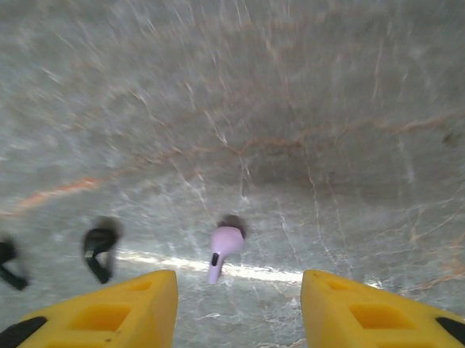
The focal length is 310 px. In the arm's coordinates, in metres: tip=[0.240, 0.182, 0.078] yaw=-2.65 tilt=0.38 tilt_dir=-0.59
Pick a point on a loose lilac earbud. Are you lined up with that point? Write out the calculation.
Loose lilac earbud: at (224, 245)
Where the gripper would land: (263, 221)
Error right in the image ≈ -0.018 m
Error up in the image ≈ -0.010 m
Image right, in the arm's axes = (cos(yaw), sin(yaw)) = (cos(-2.65), sin(-2.65)) = (-0.882, -0.472)
Image up, in the arm's axes = (-sin(yaw), cos(yaw)) = (0.472, -0.882)
Move = error right × image right + error up × image up = -0.018 × (-0.882, -0.472) + (-0.010) × (0.472, -0.882) = (0.011, 0.017) m
Target = tip + move = (0.240, 0.182) + (0.011, 0.017) = (0.251, 0.199) m
Length of the move = √(0.011² + 0.017²) = 0.02025 m
Lined up (within 0.02 m)? 0.02025 ≥ 0.02, so no
